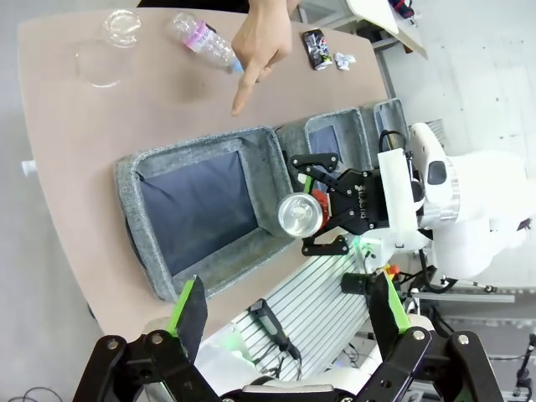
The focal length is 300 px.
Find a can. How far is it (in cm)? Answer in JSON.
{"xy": [299, 214], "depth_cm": 32.9}
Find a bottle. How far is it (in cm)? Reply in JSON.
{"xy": [202, 38], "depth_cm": 46.7}
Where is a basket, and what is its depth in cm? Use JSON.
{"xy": [130, 179], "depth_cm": 34.2}
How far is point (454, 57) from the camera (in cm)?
285.9
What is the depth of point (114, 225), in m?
0.401
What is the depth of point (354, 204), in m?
0.354
